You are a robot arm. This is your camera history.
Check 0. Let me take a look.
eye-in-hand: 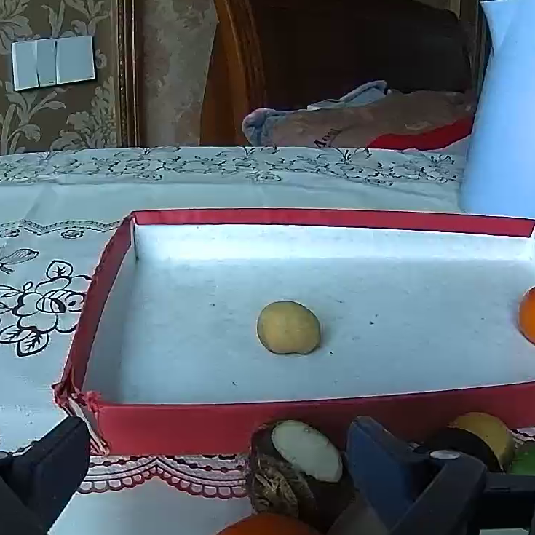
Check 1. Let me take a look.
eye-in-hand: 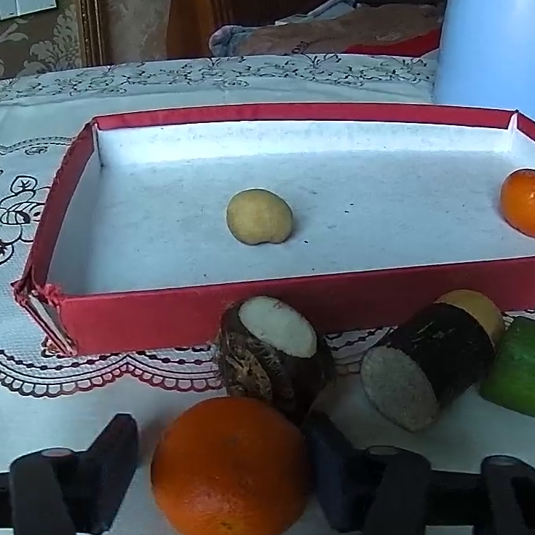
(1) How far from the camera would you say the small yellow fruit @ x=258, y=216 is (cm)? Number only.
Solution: 25.1
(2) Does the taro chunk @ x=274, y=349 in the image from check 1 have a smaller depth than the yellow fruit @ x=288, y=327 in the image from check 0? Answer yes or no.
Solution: Yes.
